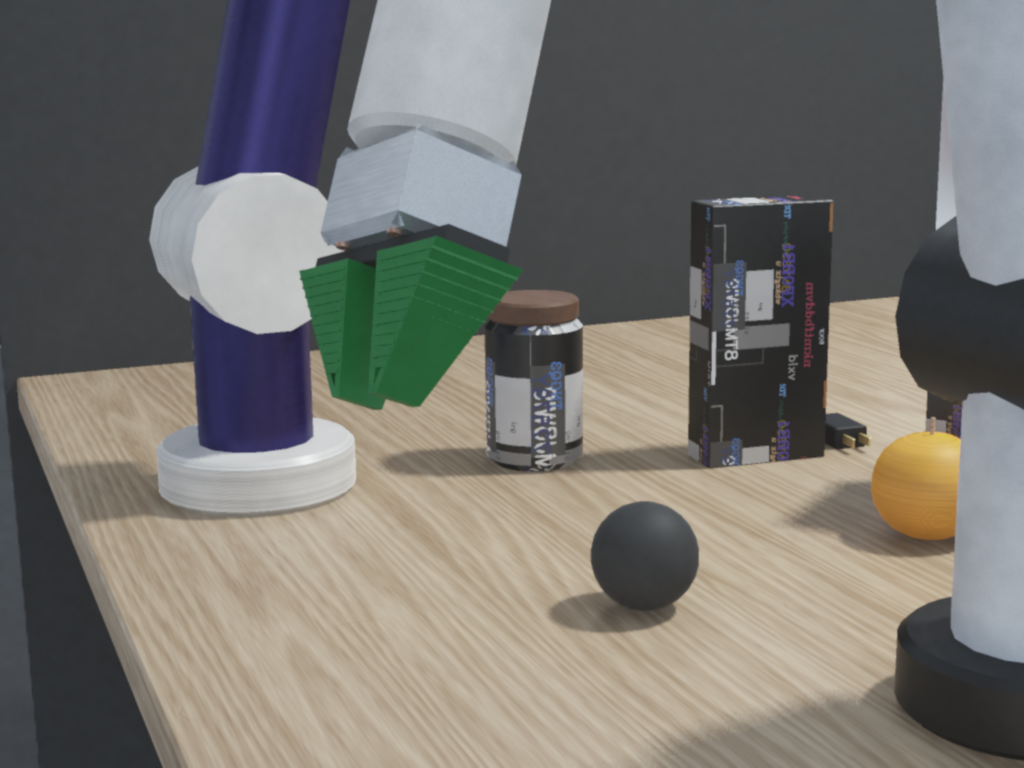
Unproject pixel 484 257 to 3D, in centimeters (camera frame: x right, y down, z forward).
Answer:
(-0.8, -3.8, 45.9)

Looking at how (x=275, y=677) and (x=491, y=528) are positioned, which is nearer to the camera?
(x=275, y=677)

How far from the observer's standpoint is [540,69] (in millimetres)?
1487

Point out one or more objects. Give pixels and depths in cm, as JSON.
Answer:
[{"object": "jar", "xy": [534, 381], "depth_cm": 102.9}, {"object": "plug", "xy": [845, 432], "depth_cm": 109.2}]

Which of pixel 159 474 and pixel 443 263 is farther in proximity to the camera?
pixel 159 474

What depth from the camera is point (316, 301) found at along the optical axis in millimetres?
510

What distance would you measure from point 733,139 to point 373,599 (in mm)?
903

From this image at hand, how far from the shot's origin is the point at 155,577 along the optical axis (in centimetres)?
85.5

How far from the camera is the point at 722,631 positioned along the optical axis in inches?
30.24

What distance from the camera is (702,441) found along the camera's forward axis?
3.466 feet

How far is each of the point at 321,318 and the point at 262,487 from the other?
1.527ft

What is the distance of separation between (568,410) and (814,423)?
0.175 meters

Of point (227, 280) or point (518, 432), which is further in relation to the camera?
point (518, 432)

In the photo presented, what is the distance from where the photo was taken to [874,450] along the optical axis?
109.1 cm

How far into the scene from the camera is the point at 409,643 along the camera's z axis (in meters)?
0.758

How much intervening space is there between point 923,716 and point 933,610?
0.062 metres

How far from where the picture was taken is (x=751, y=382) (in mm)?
1045

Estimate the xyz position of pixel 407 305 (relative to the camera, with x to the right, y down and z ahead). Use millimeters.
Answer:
(-31, -24, 459)
